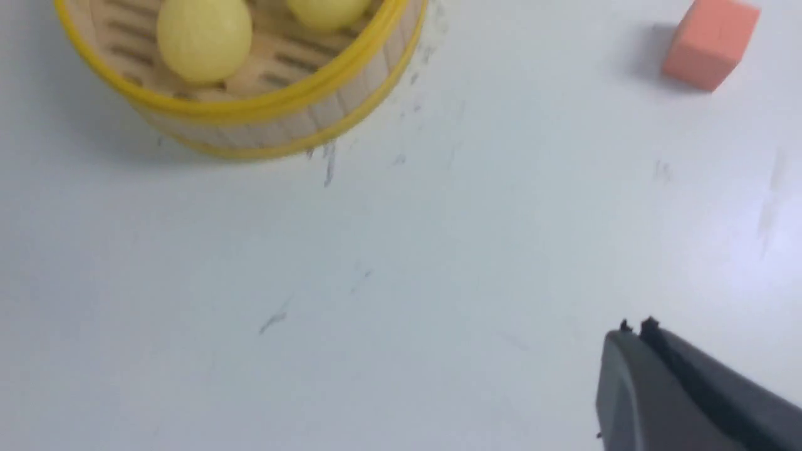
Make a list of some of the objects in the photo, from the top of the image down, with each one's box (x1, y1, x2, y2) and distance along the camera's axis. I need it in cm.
1. yellow round basket: [55, 0, 427, 158], 30.1 cm
2. orange block: [662, 0, 760, 91], 31.7 cm
3. yellow potato: [157, 0, 253, 83], 31.8 cm

